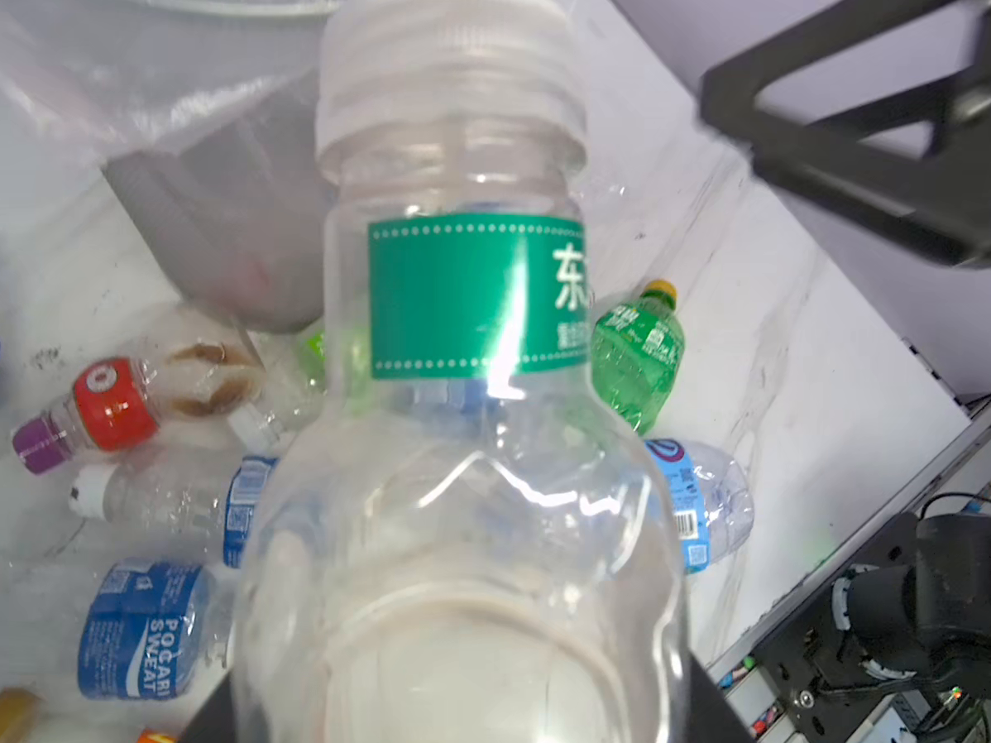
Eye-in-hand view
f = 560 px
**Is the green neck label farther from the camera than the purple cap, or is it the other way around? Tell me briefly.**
The purple cap.

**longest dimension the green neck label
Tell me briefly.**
Roughly 1.2 inches.

